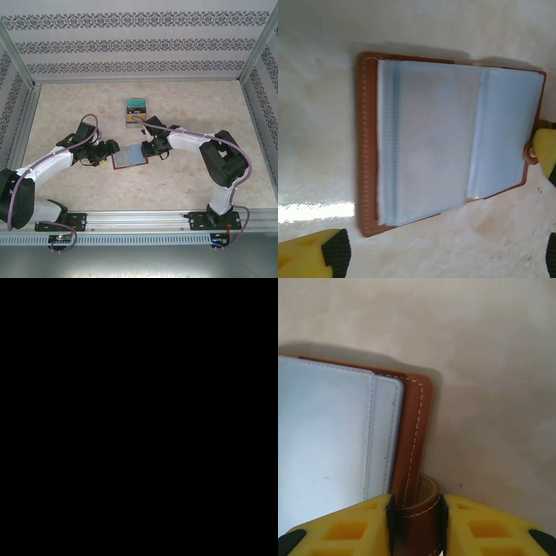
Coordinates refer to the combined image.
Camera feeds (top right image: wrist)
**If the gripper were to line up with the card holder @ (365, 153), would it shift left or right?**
left

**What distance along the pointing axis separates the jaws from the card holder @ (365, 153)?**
approximately 0.056 metres

